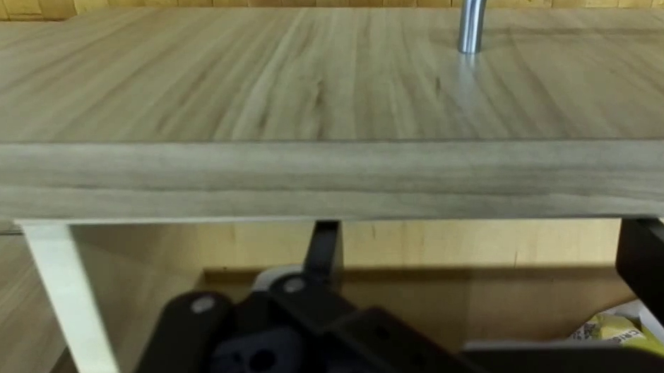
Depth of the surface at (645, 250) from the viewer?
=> around 5.4 in
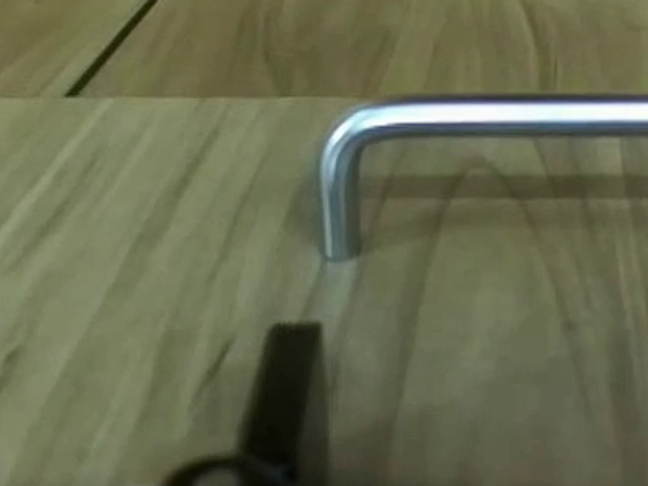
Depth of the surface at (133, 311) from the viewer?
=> around 8.0 in
